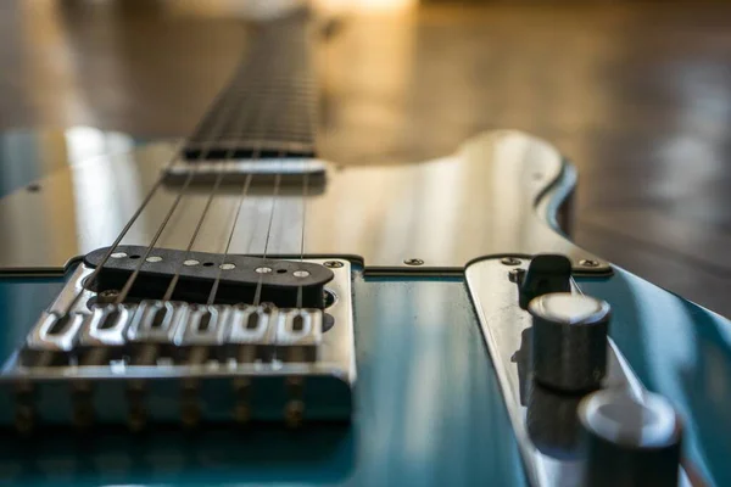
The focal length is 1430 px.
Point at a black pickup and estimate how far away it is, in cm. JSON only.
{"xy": [206, 273], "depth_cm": 46.9}
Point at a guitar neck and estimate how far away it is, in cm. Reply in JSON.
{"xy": [264, 100], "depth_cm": 76.9}
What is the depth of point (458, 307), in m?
0.48
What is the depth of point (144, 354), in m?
0.42
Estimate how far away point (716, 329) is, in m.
0.46
